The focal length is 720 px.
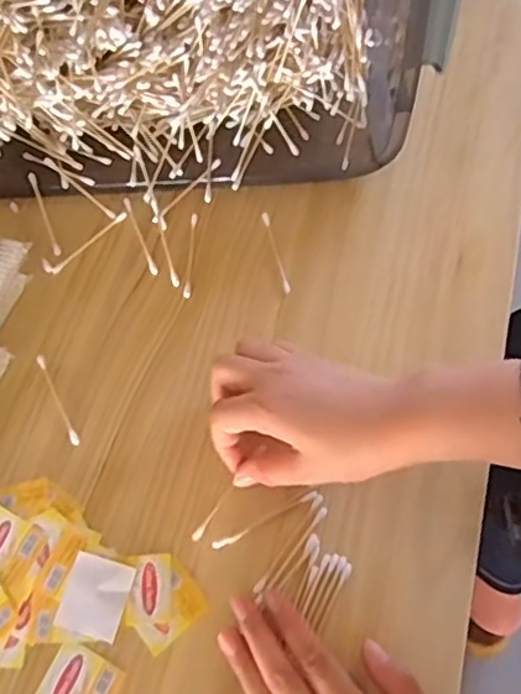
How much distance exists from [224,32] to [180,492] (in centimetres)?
33.5

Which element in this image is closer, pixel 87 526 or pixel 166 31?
pixel 87 526

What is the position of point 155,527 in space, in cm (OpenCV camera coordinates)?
(-6.7, 11.4, 48.7)

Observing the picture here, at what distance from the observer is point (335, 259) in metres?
0.552

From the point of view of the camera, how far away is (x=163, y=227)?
1.812ft

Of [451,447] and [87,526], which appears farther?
[87,526]

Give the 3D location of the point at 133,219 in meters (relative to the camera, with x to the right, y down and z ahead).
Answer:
(-0.100, -0.100, 0.561)

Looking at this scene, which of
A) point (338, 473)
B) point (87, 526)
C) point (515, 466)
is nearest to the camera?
point (515, 466)

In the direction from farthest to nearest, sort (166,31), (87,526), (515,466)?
(166,31) → (87,526) → (515,466)

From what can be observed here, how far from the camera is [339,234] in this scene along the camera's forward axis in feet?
1.826

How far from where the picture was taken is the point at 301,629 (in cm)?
44.6

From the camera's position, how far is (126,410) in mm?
512

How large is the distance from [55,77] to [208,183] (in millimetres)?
137

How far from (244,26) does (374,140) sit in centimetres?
13.4

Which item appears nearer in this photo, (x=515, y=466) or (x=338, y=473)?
(x=515, y=466)

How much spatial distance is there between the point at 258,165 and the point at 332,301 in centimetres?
12.6

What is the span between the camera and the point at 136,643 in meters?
0.466

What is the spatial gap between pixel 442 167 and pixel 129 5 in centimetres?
28.0

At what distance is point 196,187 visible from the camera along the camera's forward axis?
558mm

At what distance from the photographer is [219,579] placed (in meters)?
0.474

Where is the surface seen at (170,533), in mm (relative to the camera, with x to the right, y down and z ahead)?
(-57, 117, 485)

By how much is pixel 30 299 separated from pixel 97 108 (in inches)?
6.22

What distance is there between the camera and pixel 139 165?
1.843ft
